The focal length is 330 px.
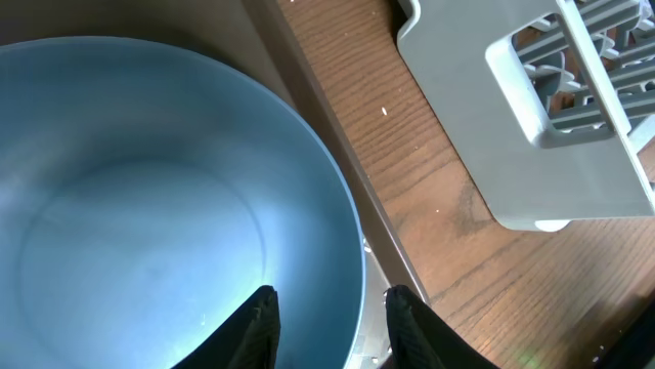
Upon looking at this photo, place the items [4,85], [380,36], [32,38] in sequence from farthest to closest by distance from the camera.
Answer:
[380,36] > [32,38] > [4,85]

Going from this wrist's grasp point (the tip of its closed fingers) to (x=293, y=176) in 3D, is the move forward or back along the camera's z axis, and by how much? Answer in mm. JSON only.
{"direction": "forward", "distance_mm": 92}

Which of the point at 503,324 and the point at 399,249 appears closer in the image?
the point at 399,249

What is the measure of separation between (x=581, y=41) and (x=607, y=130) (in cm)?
4.3

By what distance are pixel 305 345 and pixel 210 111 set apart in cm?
13.6

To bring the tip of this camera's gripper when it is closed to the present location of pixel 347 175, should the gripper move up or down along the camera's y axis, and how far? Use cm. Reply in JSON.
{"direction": "up", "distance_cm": 4.0}

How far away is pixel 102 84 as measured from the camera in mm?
152

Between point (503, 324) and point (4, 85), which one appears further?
point (503, 324)

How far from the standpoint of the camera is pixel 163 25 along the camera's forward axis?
17.8cm

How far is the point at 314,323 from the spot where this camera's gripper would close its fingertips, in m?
0.096

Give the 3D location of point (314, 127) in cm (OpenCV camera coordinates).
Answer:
(-0.9, -3.5, 20.1)

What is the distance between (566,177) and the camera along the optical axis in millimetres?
178

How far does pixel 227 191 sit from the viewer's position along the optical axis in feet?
0.614

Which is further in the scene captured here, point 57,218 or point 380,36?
point 380,36

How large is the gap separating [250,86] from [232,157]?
0.045 metres

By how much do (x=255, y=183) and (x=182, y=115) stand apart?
53 millimetres

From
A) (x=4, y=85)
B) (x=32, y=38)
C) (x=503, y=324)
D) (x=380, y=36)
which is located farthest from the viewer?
(x=503, y=324)

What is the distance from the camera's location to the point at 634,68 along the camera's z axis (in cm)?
26.4

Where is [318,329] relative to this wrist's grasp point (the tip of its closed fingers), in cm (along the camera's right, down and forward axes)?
(-0.5, 4.4, 8.4)

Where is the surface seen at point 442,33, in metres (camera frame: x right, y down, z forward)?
(0.064, -0.086, 0.187)

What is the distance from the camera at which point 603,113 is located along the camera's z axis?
147 mm

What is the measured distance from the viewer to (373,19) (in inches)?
8.60

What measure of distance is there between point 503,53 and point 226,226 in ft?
0.568

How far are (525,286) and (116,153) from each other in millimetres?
291

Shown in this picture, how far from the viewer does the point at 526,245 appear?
0.256 meters

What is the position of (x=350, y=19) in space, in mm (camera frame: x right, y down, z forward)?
(13, -107, 214)

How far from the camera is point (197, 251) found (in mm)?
182
